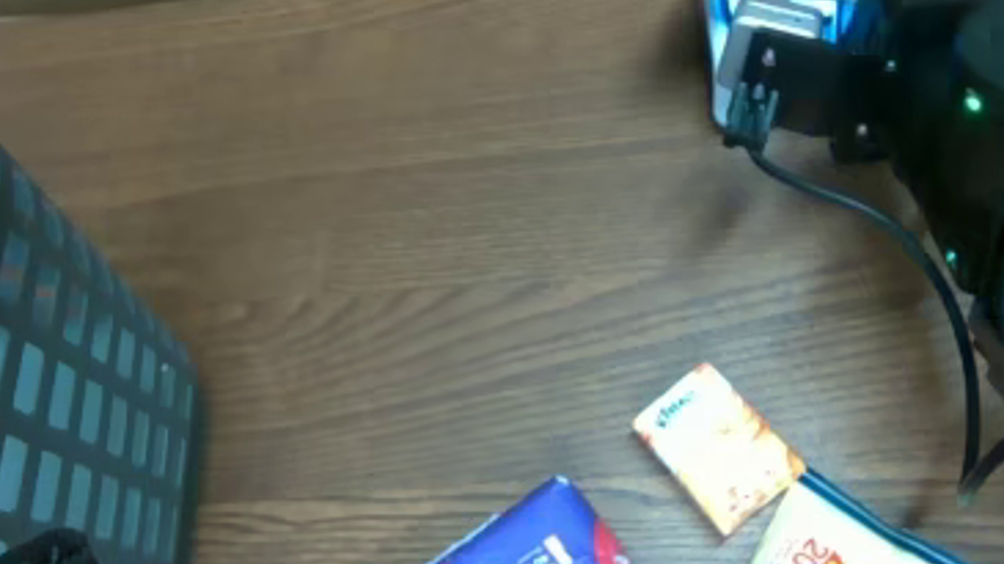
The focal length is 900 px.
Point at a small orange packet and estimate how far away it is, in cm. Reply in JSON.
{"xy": [705, 430], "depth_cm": 46.0}
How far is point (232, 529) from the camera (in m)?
0.50
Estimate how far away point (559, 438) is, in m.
0.49
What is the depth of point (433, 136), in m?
0.59
